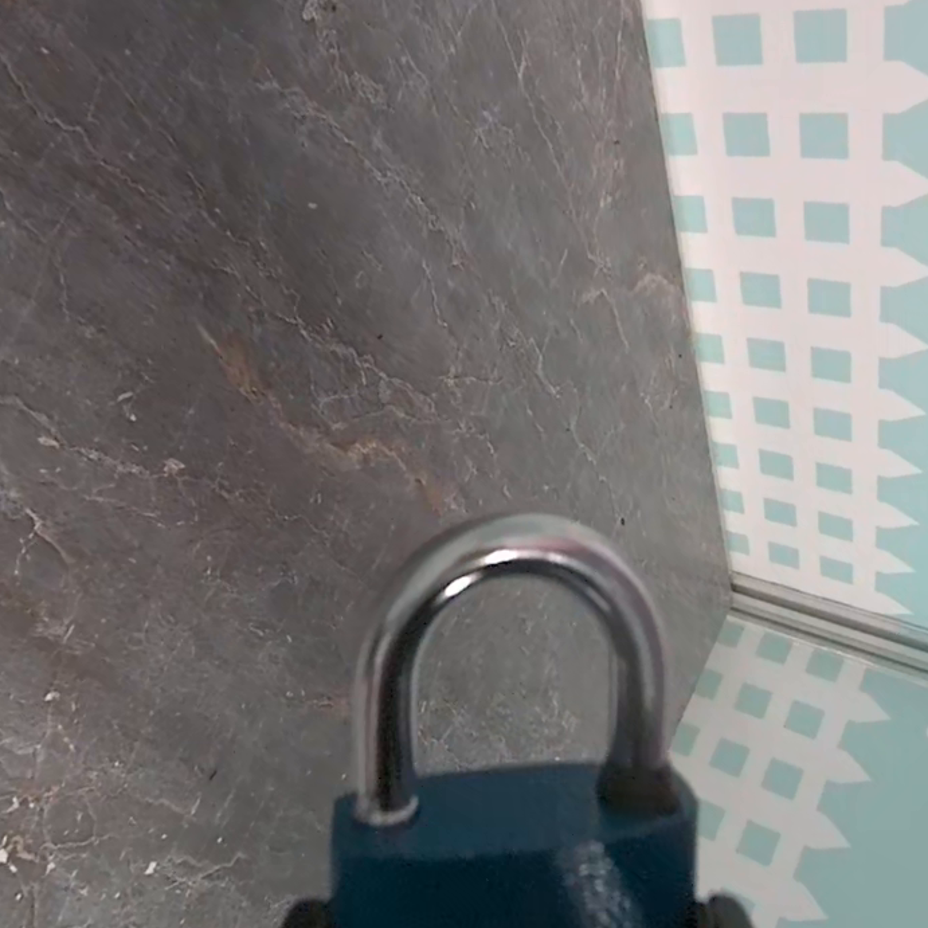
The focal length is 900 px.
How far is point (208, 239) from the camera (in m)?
0.307
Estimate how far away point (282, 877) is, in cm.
40.2
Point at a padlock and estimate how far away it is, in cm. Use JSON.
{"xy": [513, 884], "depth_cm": 8.3}
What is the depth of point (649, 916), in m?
0.084
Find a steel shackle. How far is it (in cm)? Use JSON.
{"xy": [548, 548], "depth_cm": 8.6}
